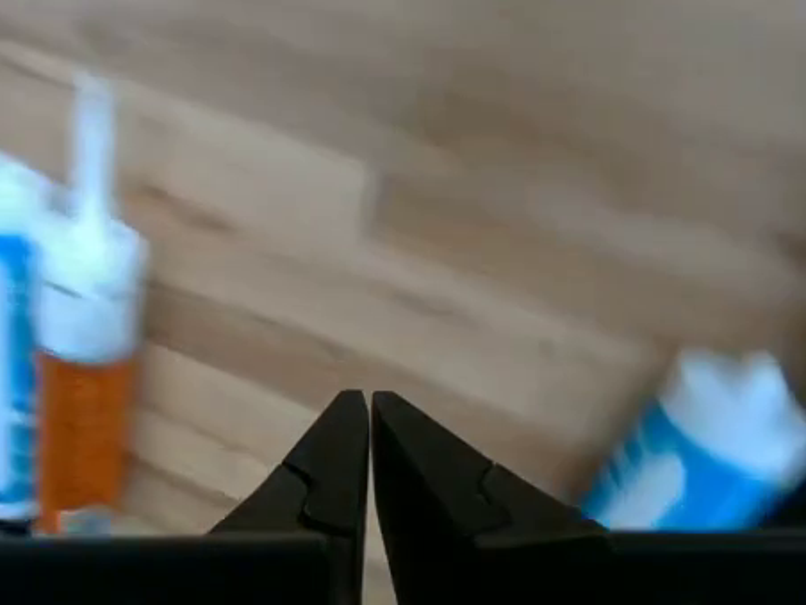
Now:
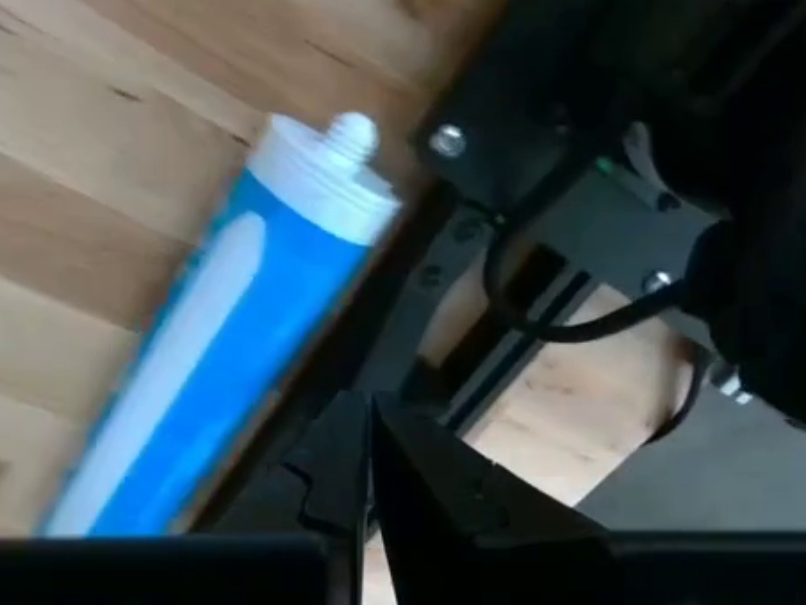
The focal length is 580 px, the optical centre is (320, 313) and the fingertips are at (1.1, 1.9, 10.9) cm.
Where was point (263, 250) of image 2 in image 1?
[684, 482]
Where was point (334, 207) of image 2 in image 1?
[747, 447]
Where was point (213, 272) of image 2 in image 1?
[637, 498]
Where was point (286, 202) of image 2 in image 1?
[705, 446]
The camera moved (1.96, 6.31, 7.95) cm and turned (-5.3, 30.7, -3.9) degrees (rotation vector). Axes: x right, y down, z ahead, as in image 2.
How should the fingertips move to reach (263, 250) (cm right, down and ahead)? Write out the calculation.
Match in image 1: (684, 482)
Lens distortion: small
Corrected for the turn = (684, 482) rotated by (5.3, -30.7, 3.9) degrees = (323, 414)
Shift in y = 414 - 250 = 164 px
Pixels from centre = 414 - 313 = 101 px
Depth = (focal length * move down - pixels from centre * move ahead) / shift = (580 * 6.31 - 101 * 7.95) / 164 = (3659.8 - 802.95) / 164 = 2856.85 / 164 = 17.4 cm
Right of the camera = (x - centre x) * depth / focal length = (263 - 320) * 17.4 / 580 = -1.7 cm
Down from the camera = (y - centre y) * depth / focal length = (250 - 313) * 17.4 / 580 = -1.9 cm
Offset = (right, down, depth) - fingertips = (-1.7, -1.9, 17.4) - (1.1, 1.9, 10.9) = (-2.8, -3.8, 6.5) cm
Between the fingers? no
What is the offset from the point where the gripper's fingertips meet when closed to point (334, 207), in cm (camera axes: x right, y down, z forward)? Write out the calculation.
Match in image 1: (747, 447)
Lens distortion: small
Corrected for the turn = (747, 447) rotated by (5.3, -30.7, 3.9) degrees = (369, 384)
Shift in y = 384 - 207 = 177 px
Pixels from centre = 384 - 313 = 71 px
Depth = (focal length * move down - pixels from centre * move ahead) / shift = (580 * 6.31 - 71 * 7.95) / 177 = (3659.8 - 564.45) / 177 = 3095.35 / 177 = 17.5 cm
Right of the camera = (x - centre x) * depth / focal length = (334 - 320) * 17.5 / 580 = 0.4 cm
Down from the camera = (y - centre y) * depth / focal length = (207 - 313) * 17.5 / 580 = -3.2 cm
Offset = (right, down, depth) - fingertips = (0.4, -3.2, 17.5) - (1.1, 1.9, 10.9) = (-0.7, -5.1, 6.6) cm
Between the fingers? no
